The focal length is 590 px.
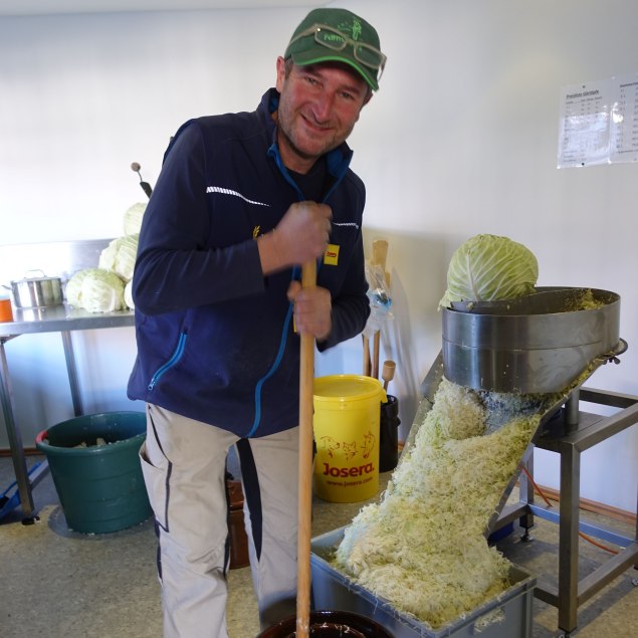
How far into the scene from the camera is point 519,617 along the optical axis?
5.30ft

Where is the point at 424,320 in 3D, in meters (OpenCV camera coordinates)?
(0.61, 0.01, 3.38)

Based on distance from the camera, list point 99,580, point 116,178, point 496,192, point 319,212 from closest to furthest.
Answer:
point 319,212
point 99,580
point 496,192
point 116,178

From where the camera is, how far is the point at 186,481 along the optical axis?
1.51 metres

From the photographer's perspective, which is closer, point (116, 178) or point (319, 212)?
point (319, 212)

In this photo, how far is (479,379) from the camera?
5.67ft

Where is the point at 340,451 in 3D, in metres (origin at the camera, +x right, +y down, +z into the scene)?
(0.10, 0.66, 2.90)

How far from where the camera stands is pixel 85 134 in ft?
11.6

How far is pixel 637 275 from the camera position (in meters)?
2.49

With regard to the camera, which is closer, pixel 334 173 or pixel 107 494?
pixel 334 173

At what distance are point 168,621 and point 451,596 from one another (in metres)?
0.75

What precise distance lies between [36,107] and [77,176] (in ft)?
1.48

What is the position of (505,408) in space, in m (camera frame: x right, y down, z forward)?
(0.59, 0.28, 1.87)

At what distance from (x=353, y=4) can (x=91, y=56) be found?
1.55 metres

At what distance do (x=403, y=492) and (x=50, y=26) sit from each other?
3.28m

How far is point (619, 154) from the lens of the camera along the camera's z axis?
97.2 inches

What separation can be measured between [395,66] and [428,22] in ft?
0.94

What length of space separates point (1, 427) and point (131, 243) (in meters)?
1.68

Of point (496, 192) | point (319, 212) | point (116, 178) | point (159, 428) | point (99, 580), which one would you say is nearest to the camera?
point (319, 212)

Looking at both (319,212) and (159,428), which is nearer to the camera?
(319,212)

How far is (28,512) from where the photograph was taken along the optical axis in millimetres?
2965

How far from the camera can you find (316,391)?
9.85ft

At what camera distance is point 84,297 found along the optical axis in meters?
2.91
